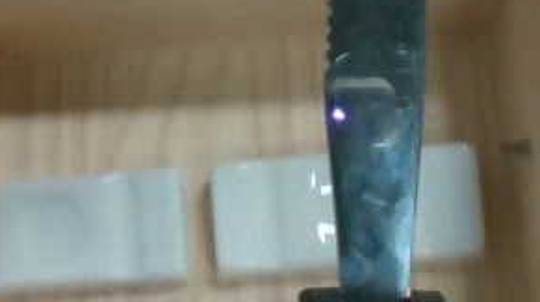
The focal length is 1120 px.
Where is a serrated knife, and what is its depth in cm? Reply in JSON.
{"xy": [385, 25], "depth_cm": 17.8}
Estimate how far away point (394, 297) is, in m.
0.176
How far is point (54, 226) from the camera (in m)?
0.462
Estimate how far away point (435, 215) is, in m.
0.447
